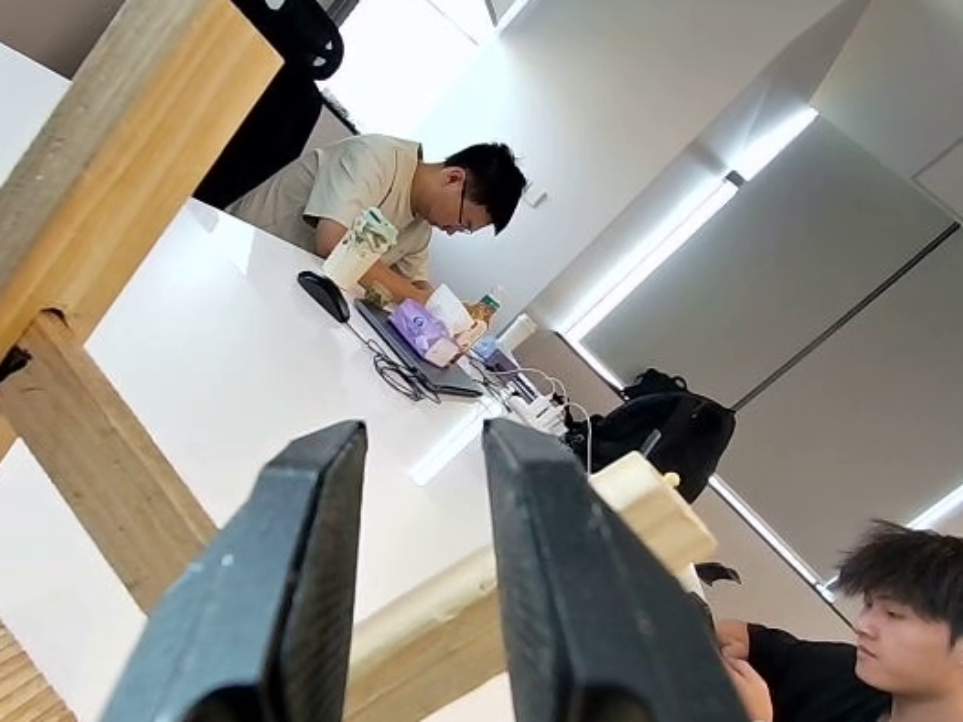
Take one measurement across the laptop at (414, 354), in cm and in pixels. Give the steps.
Real size ≈ 27.2 cm
Edge pixels: (359, 313), (469, 396)
Size in pixels = √((469 − 359)² + (396 − 313)²) = 138 px
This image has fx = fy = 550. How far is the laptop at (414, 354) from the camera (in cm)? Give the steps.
Depth = focal length × real size ÷ size in pixels = 550 × 27.2 ÷ 138 = 108.4 cm
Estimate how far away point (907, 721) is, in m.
0.79
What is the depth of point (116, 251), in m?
0.14
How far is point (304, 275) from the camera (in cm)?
86.1
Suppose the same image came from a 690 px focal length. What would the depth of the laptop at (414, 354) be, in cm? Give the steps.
Depth = focal length × real size ÷ size in pixels = 690 × 27.2 ÷ 138 = 136.0 cm
